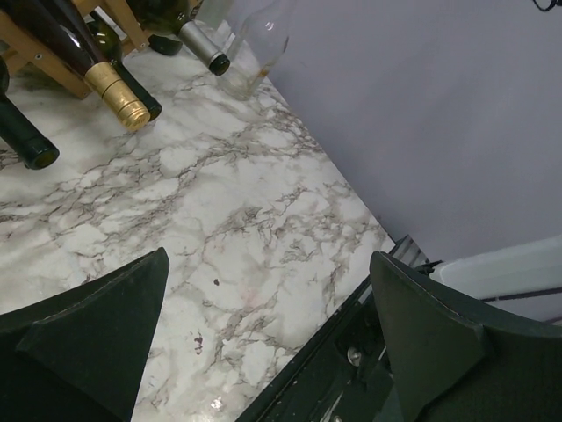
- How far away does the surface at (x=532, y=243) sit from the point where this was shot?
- Approximately 40.2 centimeters.
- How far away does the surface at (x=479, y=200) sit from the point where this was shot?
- Approximately 70.4 centimeters.
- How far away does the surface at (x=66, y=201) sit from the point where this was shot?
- Approximately 38.9 centimeters.
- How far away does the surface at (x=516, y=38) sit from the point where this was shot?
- Approximately 58.7 centimeters.
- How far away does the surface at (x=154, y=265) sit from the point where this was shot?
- Approximately 13.4 centimeters.
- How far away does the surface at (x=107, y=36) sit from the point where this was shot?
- Approximately 41.8 centimeters.
